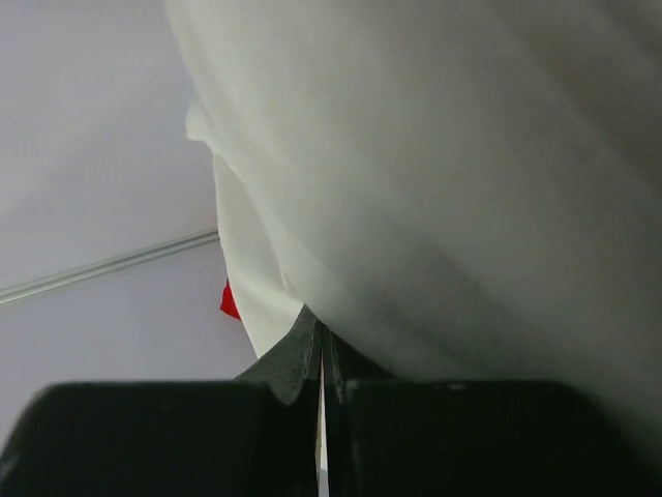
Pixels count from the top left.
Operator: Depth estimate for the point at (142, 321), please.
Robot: around 39.9 inches
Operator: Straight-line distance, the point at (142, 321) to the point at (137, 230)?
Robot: around 9.8 inches
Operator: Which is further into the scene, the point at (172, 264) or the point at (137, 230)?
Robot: the point at (172, 264)
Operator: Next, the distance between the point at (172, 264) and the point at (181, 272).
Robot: around 1.3 inches
